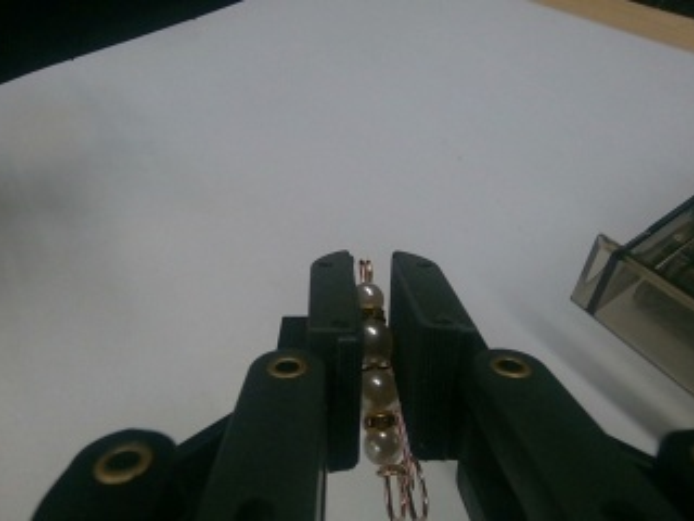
From the lens, point x=688, y=129 is about 0.302 meters away.
The depth at point x=619, y=90 is 0.337 meters.
The vector from point x=471, y=278 to point x=619, y=90 has a length of 0.205 meters.
For point x=421, y=320 versus point x=471, y=278, the deeper object is point x=471, y=278.
As for point x=24, y=135 and point x=181, y=394, the farther away is point x=24, y=135.
Measured from the camera, point x=35, y=313 is 0.243 meters away.
As the crow flies, point x=421, y=320 to point x=181, y=394 is 0.166 meters.
